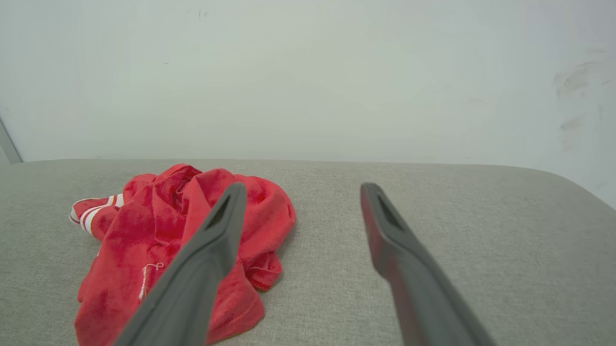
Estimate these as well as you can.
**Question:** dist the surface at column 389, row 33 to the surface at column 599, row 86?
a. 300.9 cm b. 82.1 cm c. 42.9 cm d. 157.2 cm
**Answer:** c

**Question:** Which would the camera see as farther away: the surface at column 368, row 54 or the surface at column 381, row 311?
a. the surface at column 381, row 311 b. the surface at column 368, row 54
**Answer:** b

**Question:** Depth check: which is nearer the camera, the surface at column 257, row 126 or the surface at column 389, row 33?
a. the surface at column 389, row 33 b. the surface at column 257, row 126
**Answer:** a

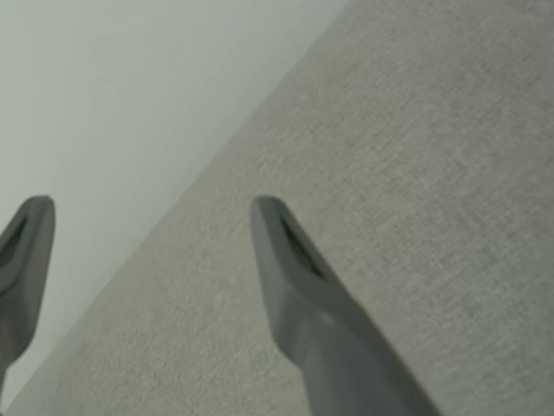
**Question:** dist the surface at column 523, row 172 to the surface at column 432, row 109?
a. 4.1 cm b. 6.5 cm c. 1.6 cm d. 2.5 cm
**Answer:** b

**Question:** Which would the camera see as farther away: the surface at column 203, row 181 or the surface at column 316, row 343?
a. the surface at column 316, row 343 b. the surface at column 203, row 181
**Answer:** b

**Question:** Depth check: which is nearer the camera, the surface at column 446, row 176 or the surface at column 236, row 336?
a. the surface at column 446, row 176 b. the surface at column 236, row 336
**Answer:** a

